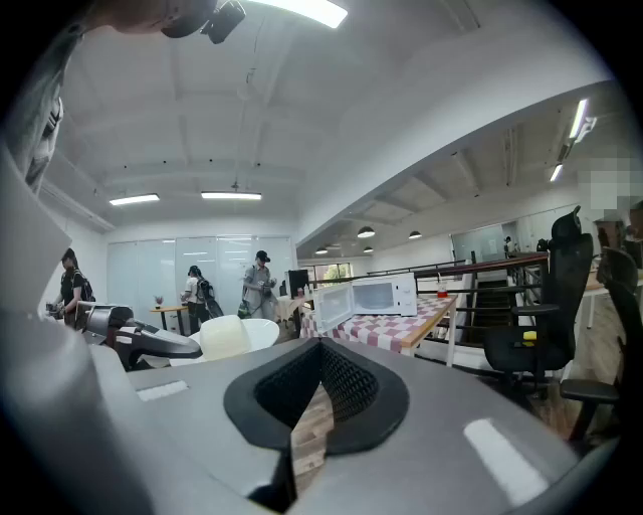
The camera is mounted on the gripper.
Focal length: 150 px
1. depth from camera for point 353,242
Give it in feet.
About 20.5 ft from the camera.
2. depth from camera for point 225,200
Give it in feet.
About 11.7 ft from the camera.
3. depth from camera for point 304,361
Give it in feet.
About 0.3 ft from the camera.
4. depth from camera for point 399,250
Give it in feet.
About 18.8 ft from the camera.
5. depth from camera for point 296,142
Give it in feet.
About 8.7 ft from the camera.
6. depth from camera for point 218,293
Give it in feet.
About 11.2 ft from the camera.
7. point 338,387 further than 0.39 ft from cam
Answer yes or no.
No.
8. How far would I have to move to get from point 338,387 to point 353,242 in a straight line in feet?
The distance is about 20.9 ft.
